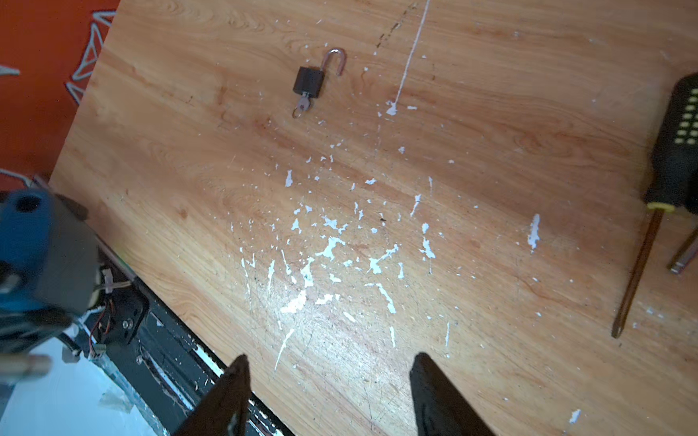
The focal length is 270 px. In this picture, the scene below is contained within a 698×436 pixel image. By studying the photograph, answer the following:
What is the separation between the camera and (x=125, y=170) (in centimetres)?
41.8

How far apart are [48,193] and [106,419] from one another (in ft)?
1.571

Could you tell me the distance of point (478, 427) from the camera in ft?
0.215

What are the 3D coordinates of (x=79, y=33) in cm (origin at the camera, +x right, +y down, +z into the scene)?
(-51.0, -32.8, 47.0)

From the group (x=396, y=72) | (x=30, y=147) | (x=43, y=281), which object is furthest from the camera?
(x=30, y=147)

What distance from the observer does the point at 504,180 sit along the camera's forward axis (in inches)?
10.14

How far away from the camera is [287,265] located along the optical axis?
31.5 cm

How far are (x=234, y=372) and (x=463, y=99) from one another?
0.949 ft

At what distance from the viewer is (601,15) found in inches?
9.72

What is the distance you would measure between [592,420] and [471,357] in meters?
0.090

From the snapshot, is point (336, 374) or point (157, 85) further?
point (157, 85)

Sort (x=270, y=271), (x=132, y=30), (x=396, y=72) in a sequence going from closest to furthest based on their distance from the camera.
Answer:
(x=396, y=72), (x=270, y=271), (x=132, y=30)

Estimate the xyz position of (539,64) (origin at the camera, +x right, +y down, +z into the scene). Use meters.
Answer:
(0.175, -0.133, 0.257)

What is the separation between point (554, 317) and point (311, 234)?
23.6 centimetres

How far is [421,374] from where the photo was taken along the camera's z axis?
8.8 centimetres

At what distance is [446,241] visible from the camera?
267mm

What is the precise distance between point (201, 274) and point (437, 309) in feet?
0.976

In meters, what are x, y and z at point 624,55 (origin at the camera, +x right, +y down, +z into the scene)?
(0.232, -0.129, 0.240)

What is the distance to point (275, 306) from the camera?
31.5 cm

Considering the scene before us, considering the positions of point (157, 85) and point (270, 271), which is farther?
point (157, 85)

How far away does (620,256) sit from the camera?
229 mm

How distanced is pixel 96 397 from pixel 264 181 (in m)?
0.412

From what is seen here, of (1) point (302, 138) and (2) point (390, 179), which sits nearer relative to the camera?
(2) point (390, 179)
